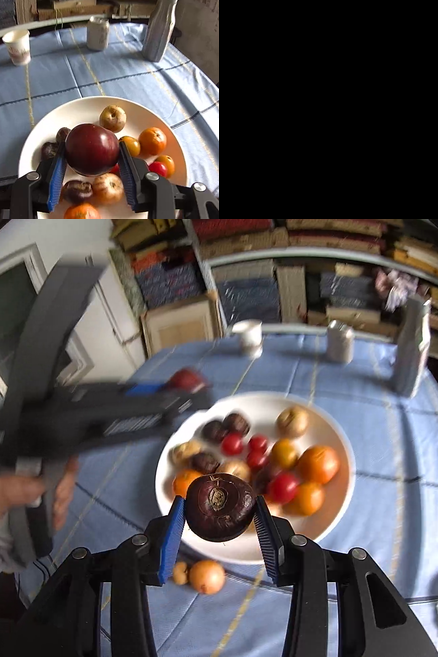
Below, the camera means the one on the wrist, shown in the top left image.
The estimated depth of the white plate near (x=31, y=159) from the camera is 0.22 meters.
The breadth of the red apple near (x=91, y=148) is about 0.04 meters.
